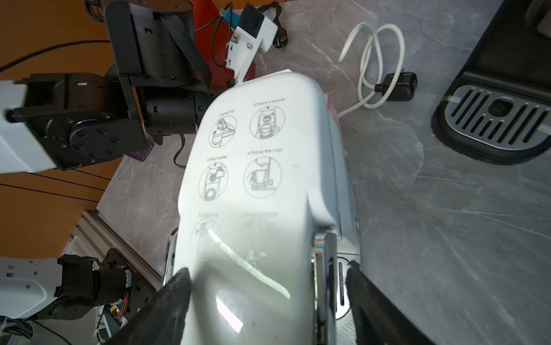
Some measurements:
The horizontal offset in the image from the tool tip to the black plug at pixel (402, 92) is 21.3 centimeters right.
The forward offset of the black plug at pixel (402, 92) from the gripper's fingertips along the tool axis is 26.9 centimeters.
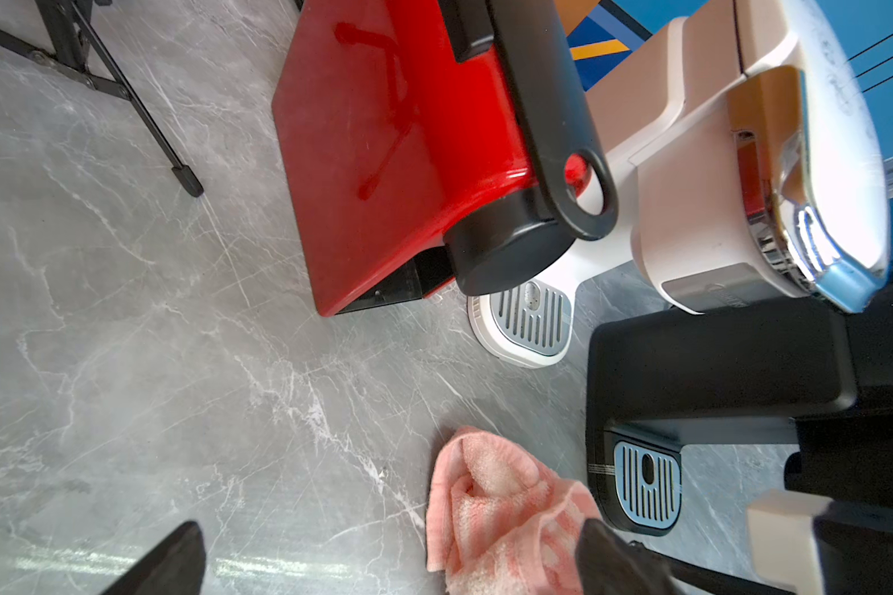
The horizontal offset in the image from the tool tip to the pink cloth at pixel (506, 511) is 8.4 centimeters right.
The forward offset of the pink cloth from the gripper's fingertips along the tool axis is 13.3 centimeters.
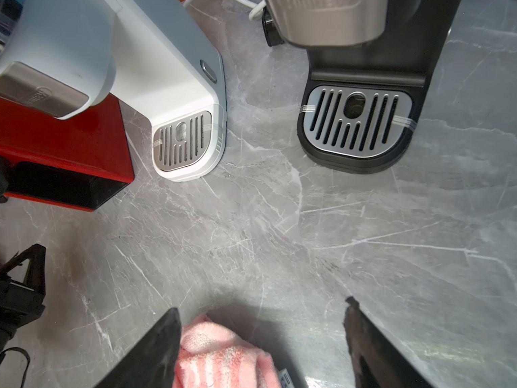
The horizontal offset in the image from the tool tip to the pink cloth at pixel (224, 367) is 3.6 centimeters left.
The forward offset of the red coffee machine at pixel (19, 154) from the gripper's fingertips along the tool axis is 17.7 centimeters.
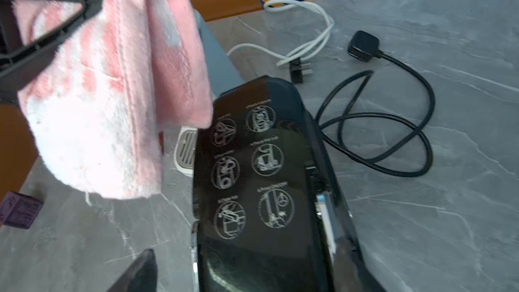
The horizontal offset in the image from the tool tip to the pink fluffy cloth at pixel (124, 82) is 6.5 centimeters left.
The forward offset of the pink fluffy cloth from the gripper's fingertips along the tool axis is 6.7 centimeters.
